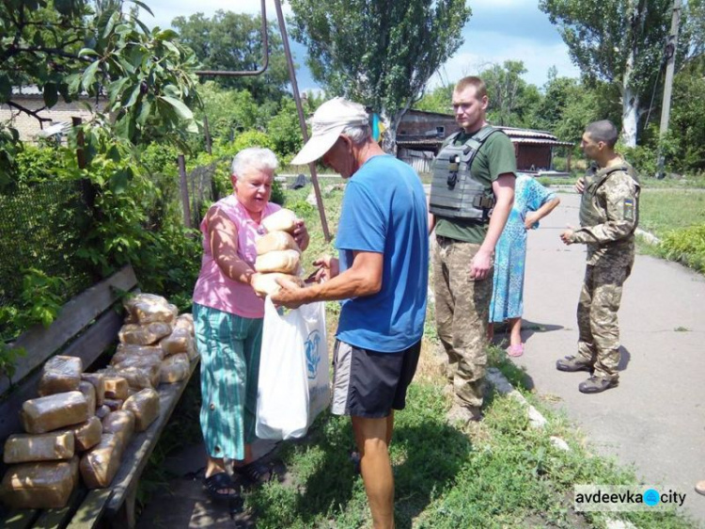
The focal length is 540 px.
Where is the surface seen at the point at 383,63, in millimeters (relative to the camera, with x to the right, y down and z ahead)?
(2075, -13630, 37000)

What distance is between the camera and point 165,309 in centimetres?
409

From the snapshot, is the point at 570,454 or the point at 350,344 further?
the point at 570,454

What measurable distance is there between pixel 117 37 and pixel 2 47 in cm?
59

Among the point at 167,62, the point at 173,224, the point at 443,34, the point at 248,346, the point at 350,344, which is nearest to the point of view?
the point at 167,62

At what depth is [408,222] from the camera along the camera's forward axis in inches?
89.7

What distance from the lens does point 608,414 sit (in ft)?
12.6

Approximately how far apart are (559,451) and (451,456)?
643 mm

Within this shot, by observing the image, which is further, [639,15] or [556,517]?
[639,15]

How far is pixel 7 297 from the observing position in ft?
10.00

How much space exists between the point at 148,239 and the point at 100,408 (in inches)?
84.1

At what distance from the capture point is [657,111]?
35562 millimetres

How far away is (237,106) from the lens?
136 ft

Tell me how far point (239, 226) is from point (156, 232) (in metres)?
3.06

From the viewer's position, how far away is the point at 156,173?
7.13m

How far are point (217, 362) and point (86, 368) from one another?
996 millimetres

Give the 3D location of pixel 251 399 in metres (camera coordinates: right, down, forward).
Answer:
(-0.60, 0.80, 3.22)

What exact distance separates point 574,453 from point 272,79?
68.5 metres

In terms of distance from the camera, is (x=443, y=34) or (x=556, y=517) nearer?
(x=556, y=517)

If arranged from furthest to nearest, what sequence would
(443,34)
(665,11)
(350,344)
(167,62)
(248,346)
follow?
(443,34) > (665,11) > (248,346) > (350,344) > (167,62)

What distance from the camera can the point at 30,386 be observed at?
8.93 ft

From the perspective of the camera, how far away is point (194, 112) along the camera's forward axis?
231 centimetres

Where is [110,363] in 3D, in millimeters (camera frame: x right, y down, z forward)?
(-1625, 666, 3658)
